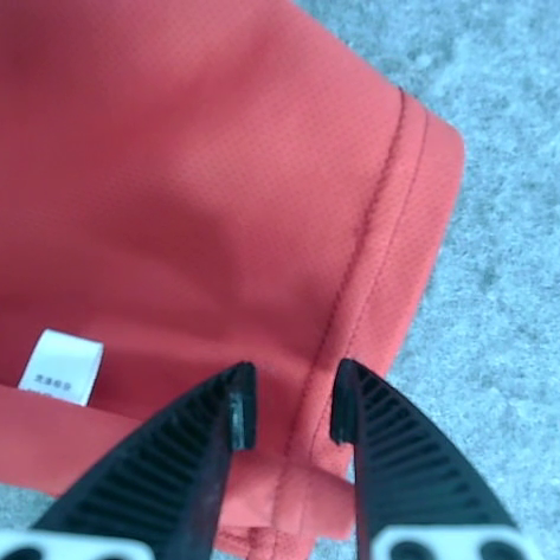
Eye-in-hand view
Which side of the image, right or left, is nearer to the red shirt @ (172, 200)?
left
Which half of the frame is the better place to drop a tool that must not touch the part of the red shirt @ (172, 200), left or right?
right
